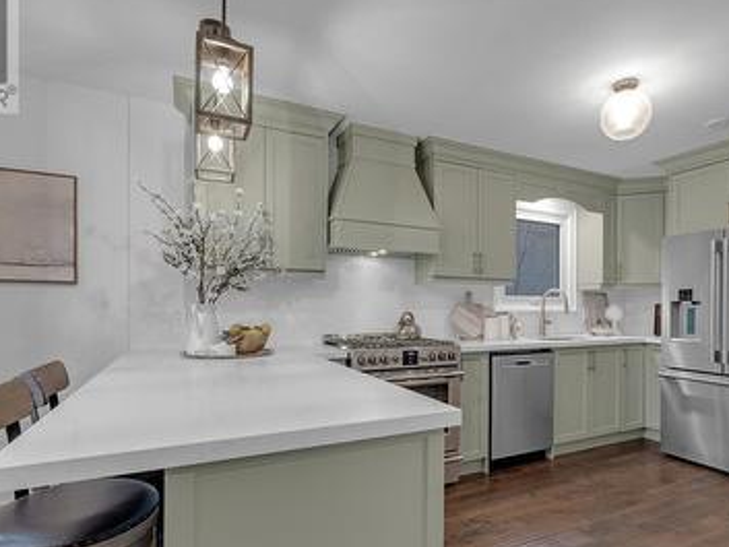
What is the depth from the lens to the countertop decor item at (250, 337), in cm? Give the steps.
Edges: (223, 336), (271, 335)
True size parallel to the image plane ≈ 24.3 cm
Apparent size = √((271 − 223)² + (336 − 335)²) = 48 px
Focal length ≈ 450 px
Distance = focal length × true size ÷ apparent size = 450 × 24.3 ÷ 48 = 227.8 cm
